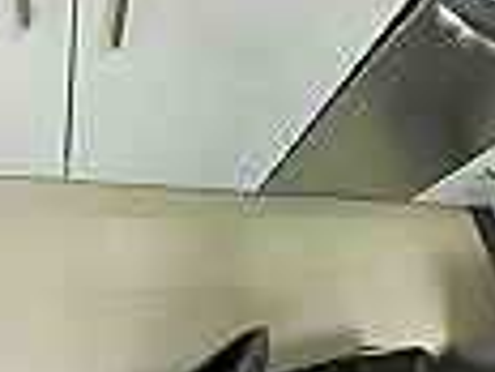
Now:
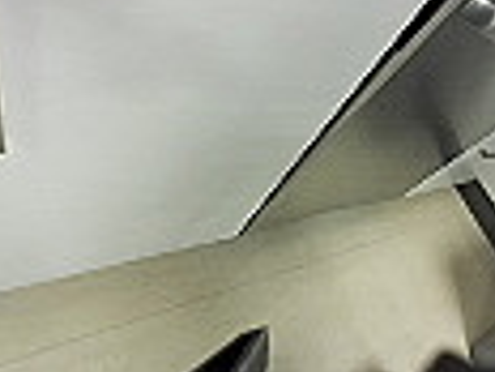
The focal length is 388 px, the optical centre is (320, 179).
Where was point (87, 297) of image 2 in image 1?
[135, 210]
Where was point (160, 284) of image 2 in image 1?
[190, 216]
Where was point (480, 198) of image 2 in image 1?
[490, 224]
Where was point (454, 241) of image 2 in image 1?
[456, 253]
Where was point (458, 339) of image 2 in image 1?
[439, 337]
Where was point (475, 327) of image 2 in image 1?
[459, 330]
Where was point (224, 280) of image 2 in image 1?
[240, 227]
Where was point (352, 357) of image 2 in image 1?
[334, 318]
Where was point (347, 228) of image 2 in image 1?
[356, 216]
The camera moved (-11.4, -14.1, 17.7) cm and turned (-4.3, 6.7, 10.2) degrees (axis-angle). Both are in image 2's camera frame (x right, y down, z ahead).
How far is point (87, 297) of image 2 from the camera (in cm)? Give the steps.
Match in image 1: (135, 210)
Lens distortion: small
Corrected for the turn = (135, 210) rotated by (4.3, -6.7, -10.2) degrees = (84, 220)
Parallax in y = 220 - 297 = -77 px
Pixels from centre = 220 - 179 = 41 px
Depth = (focal length * move down - pixels from centre * move ahead) / parallax = (388 * (-14.1) - 41 * 17.7) / (-77) = (-5470.8 - 725.7) / (-77) = -6196.5 / (-77) = 80.5 cm
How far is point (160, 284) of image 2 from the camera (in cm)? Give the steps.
Match in image 1: (190, 216)
Lens distortion: small
Corrected for the turn = (190, 216) rotated by (4.3, -6.7, -10.2) degrees = (145, 215)
Parallax in y = 215 - 284 = -69 px
Pixels from centre = 215 - 179 = 36 px
Depth = (focal length * move down - pixels from centre * move ahead) / parallax = (388 * (-14.1) - 36 * 17.7) / (-69) = (-5470.8 - 637.2) / (-69) = -6108 / (-69) = 88.5 cm
